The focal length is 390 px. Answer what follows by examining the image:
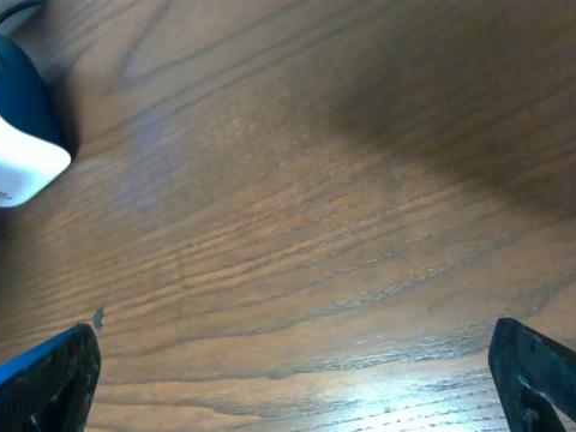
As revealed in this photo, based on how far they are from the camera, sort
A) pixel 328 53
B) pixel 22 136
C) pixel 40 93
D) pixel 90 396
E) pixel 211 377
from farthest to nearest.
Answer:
pixel 40 93 > pixel 22 136 > pixel 211 377 > pixel 328 53 > pixel 90 396

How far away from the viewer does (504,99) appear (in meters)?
0.179

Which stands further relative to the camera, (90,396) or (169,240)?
(169,240)

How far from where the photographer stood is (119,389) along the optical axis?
0.269m

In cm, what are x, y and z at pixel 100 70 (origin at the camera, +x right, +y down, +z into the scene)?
(-14.3, -11.1, 29.3)

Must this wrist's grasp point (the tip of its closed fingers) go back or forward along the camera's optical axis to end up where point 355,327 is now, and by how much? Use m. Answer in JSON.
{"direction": "forward", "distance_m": 0.107}

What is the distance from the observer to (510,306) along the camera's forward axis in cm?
17.4

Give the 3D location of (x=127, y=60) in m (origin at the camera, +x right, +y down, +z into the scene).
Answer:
(-0.117, -0.113, 0.282)

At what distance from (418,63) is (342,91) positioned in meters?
0.041

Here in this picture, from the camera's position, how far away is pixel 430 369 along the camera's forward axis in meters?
0.186

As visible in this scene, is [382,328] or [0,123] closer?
[382,328]

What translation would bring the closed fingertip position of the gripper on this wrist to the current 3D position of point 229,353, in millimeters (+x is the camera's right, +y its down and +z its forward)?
(-34, 48, 138)

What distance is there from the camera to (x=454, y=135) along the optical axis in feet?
0.614

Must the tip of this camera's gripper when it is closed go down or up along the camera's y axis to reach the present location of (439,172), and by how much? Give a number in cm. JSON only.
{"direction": "up", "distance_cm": 5.6}

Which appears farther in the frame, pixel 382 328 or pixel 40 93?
pixel 40 93

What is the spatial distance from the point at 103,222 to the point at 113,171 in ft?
0.126

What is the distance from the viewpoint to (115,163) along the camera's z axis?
0.281 metres

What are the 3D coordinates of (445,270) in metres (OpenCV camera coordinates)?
(0.075, 0.026, 0.186)

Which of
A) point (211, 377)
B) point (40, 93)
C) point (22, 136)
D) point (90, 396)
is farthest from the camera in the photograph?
point (40, 93)

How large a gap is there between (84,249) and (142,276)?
61 millimetres

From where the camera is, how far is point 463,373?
180 mm

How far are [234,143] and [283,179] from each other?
41mm

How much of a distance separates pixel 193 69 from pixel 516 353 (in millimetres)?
240

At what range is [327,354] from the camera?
0.208 m

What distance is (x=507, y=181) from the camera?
0.581ft

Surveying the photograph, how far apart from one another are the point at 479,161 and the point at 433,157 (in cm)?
2.0

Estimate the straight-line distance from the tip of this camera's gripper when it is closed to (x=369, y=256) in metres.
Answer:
0.116
